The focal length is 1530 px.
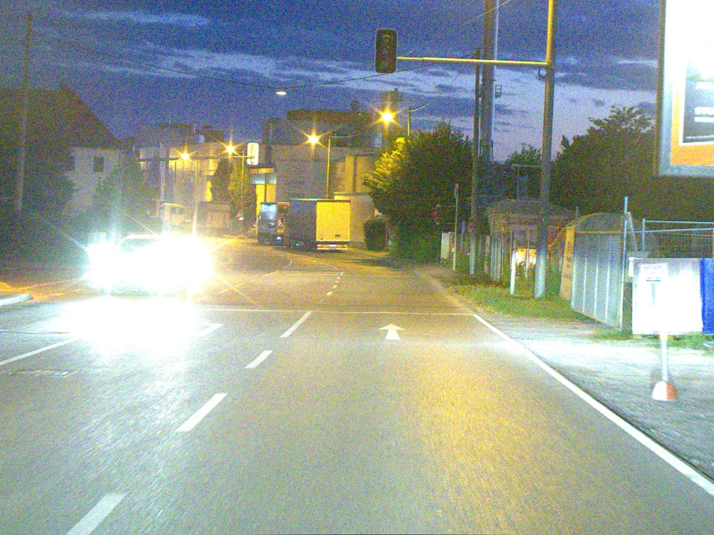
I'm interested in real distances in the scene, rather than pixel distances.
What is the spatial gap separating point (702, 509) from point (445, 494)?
1.54 metres

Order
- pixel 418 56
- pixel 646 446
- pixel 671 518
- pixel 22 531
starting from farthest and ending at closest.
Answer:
pixel 418 56, pixel 646 446, pixel 671 518, pixel 22 531

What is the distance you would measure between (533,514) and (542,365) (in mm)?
10993

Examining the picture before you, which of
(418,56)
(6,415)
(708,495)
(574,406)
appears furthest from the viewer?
(418,56)

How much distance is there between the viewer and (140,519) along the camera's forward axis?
836cm

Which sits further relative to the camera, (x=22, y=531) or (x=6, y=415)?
(x=6, y=415)

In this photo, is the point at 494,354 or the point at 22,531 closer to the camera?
the point at 22,531

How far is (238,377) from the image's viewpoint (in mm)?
17043

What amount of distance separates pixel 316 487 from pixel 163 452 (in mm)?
1630

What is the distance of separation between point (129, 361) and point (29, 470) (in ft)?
29.6

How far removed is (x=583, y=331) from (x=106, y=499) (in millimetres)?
20145

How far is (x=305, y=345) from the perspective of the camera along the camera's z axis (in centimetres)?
2232

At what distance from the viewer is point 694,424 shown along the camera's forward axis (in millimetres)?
13787

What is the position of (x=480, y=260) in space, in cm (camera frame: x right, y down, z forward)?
(554, -31, 6842)

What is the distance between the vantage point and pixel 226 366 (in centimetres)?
1854

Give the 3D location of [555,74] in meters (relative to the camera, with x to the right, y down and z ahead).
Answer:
(4.82, -4.65, 36.96)

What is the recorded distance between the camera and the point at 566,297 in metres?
36.8

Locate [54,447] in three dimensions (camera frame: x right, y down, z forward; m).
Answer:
(-2.22, 1.31, 11.26)

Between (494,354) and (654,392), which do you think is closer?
(654,392)

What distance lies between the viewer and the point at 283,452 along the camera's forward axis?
11.2 meters

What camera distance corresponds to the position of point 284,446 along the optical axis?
1151 centimetres

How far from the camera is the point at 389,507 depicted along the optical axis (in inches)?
345

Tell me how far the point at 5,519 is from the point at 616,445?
5241mm
